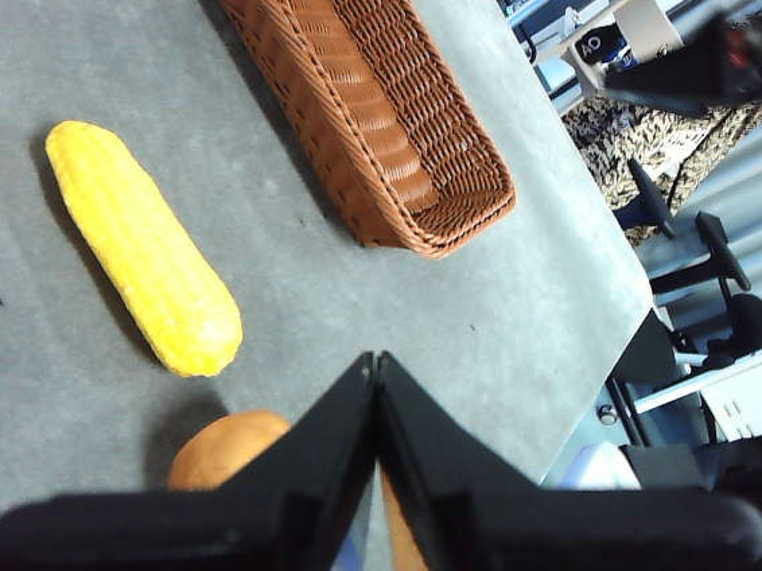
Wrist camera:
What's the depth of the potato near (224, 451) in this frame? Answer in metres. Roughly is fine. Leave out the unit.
0.24

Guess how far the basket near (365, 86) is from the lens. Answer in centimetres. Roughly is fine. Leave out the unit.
53

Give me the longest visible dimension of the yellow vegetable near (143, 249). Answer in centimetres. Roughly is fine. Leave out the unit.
14

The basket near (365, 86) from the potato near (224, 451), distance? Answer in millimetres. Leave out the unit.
363

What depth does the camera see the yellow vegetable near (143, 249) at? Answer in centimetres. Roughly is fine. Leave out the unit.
27

